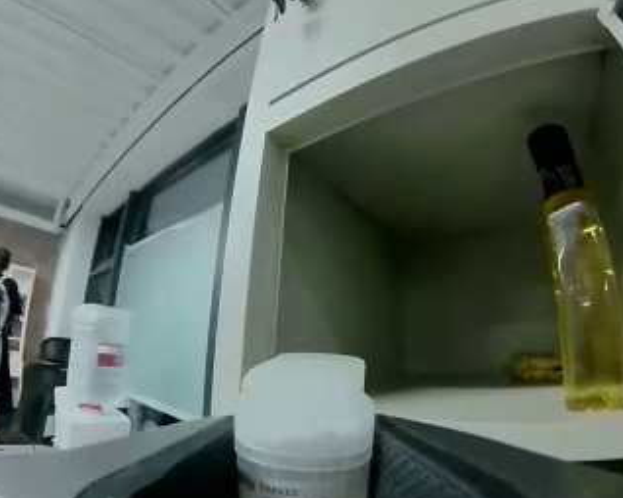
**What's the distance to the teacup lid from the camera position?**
not found

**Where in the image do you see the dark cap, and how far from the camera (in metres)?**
x=557, y=161, 0.19 m

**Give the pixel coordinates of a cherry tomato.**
cherry tomato not visible

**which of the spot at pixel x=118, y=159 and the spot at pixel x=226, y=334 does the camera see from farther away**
the spot at pixel x=118, y=159

